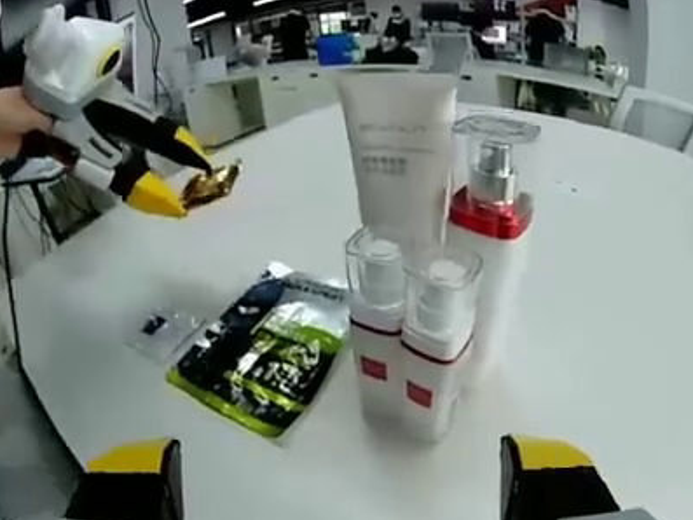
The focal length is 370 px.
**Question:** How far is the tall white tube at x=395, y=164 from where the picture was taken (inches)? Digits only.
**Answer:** 7.3

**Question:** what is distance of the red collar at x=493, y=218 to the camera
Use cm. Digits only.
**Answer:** 16.1

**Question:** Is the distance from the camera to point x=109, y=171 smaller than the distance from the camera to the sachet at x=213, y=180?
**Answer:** yes

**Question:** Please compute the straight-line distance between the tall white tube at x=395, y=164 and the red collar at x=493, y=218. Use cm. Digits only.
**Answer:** 5.7

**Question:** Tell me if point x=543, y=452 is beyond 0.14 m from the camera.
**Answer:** no

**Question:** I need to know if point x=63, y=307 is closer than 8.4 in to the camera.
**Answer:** no

